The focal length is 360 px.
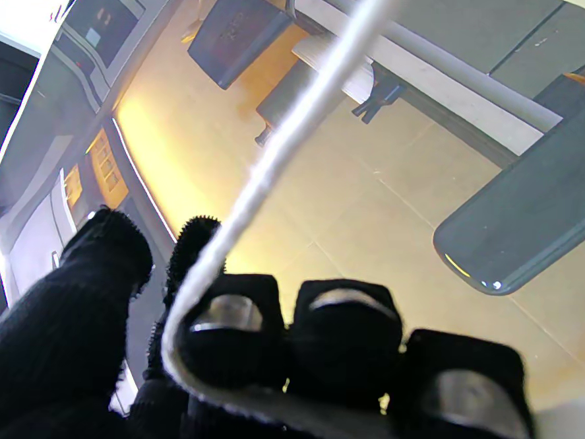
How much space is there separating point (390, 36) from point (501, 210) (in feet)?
0.76

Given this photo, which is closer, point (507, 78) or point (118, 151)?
point (507, 78)

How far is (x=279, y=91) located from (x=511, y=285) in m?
0.35

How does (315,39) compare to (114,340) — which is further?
(315,39)

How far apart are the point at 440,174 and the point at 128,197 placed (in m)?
0.51

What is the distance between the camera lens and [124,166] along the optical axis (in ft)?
2.14

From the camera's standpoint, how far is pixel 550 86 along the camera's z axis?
0.35 m

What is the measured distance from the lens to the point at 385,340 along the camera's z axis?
6.9cm

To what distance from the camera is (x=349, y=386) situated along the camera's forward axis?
6.9cm

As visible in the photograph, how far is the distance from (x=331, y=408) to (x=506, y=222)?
1.094 ft

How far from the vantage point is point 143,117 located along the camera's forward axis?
648mm

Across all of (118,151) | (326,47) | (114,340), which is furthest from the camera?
(118,151)

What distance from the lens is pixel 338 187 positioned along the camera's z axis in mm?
434

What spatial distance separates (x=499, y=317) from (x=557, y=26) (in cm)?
26.6

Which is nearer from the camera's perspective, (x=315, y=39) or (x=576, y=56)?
(x=576, y=56)

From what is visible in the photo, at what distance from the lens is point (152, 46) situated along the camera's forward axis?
0.68m

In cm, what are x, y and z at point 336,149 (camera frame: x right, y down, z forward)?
(5.0, -8.2, 44.2)

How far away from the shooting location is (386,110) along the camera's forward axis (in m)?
0.42

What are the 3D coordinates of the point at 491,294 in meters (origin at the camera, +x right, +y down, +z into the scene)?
(0.178, 0.069, 0.344)

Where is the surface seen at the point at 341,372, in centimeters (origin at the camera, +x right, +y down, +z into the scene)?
(0.9, 2.9, 6.9)

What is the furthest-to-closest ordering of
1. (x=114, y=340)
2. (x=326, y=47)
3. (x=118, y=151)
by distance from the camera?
(x=118, y=151), (x=326, y=47), (x=114, y=340)

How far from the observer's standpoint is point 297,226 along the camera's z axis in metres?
0.45
